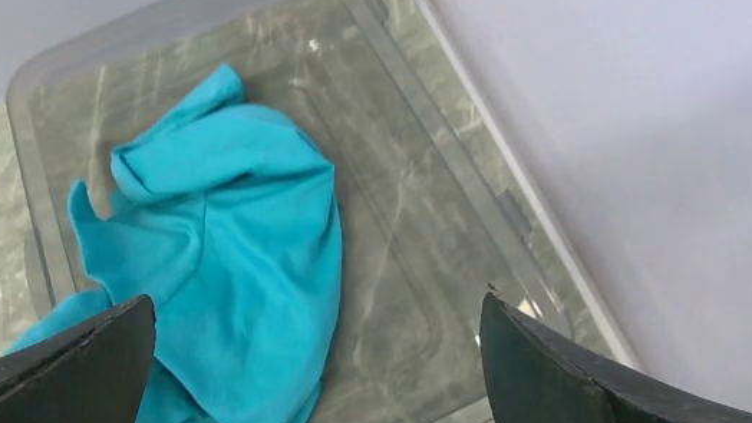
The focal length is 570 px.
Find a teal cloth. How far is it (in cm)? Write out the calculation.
Location: (223, 230)
Opposite edges: (69, 213), (338, 308)
Size in pixels = √((338 − 69)² + (308 − 213)²) = 285 px
Real size ≈ 21.6 cm
Depth = focal length × real size / size in pixels = 570 × 21.6 / 285 = 43.2 cm
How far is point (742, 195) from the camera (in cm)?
29.2
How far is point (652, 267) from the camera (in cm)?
39.5
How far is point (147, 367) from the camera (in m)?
0.145
